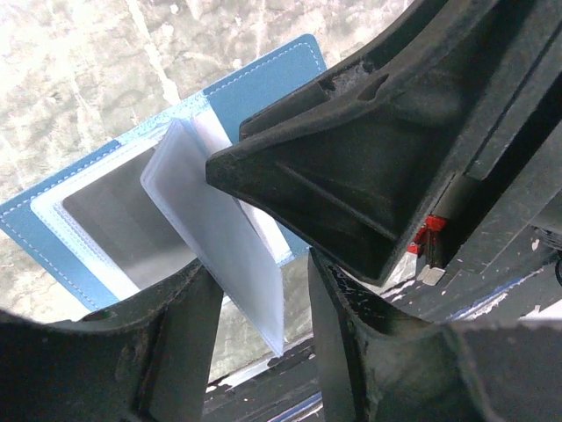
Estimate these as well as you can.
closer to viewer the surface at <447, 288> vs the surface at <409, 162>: The surface at <409, 162>
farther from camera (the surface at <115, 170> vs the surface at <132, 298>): The surface at <115, 170>
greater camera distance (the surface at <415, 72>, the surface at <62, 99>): The surface at <62, 99>
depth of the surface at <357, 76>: 12.5 cm
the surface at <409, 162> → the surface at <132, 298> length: 8.4 cm
